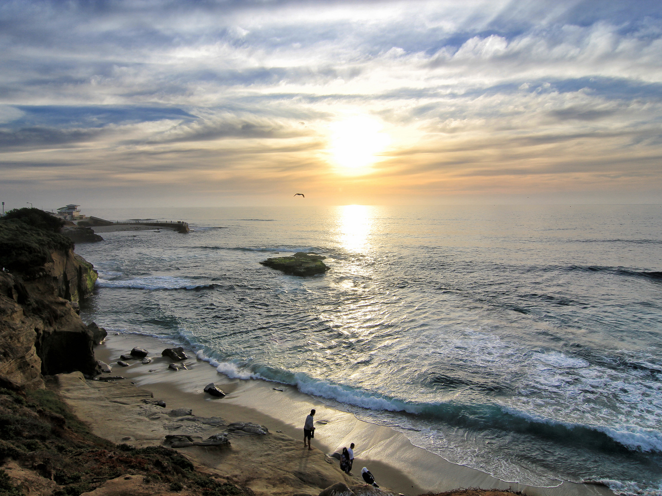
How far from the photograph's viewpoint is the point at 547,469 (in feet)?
42.5

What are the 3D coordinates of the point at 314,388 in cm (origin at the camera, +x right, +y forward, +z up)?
(-85, 1791, -707)

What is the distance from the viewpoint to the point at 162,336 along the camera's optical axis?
25.5m

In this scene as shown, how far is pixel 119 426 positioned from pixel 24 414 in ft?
12.2

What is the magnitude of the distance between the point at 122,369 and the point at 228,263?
1405 inches

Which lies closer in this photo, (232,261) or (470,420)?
(470,420)

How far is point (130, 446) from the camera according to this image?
10.3m

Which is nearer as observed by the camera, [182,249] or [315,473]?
[315,473]

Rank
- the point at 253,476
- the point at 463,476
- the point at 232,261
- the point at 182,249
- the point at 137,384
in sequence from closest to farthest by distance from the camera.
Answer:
the point at 253,476
the point at 463,476
the point at 137,384
the point at 232,261
the point at 182,249

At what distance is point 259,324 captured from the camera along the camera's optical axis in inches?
1081

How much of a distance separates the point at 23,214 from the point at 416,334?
145 feet

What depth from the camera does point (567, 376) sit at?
63.2ft

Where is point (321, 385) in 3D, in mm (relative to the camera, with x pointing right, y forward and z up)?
(-526, 17983, -6952)

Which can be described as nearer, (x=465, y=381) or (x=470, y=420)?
(x=470, y=420)

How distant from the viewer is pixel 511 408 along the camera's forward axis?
53.2 ft

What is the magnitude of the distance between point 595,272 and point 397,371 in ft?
129

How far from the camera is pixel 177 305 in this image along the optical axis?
32693 millimetres

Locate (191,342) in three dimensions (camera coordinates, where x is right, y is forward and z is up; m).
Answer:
(-9.56, 24.06, -6.52)

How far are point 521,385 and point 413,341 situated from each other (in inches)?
273

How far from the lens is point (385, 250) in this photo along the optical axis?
70664 mm

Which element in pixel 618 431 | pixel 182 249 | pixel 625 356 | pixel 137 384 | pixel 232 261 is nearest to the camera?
pixel 618 431

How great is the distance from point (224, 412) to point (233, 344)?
839cm

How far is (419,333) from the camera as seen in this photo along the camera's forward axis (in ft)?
83.4
